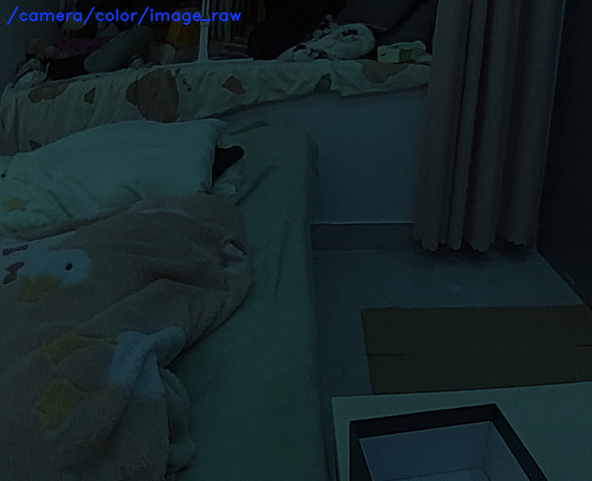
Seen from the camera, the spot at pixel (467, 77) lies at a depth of 1.66 m.
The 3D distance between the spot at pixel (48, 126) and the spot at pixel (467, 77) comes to 1.42 m.
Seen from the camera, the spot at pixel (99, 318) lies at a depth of 0.48 m.
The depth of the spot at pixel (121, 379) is 0.41 m.
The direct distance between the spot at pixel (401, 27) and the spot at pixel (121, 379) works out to 1.83 m.
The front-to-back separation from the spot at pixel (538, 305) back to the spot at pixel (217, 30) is 0.86 m.
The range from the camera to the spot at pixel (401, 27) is 1.94 m.
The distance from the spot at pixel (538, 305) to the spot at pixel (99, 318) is 1.42 m.
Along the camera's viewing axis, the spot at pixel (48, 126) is 1.88 m out.
